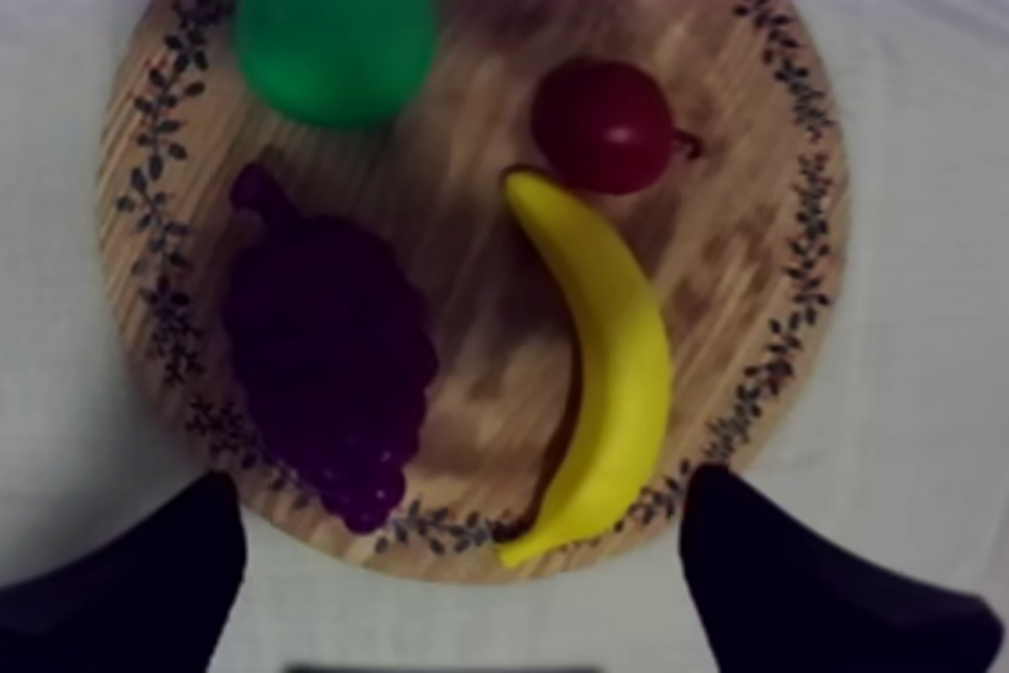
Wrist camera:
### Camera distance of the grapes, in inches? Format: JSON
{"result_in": 8.2}

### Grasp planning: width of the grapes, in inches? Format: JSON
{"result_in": 2.4}

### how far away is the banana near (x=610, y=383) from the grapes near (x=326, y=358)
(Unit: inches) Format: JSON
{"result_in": 3.9}

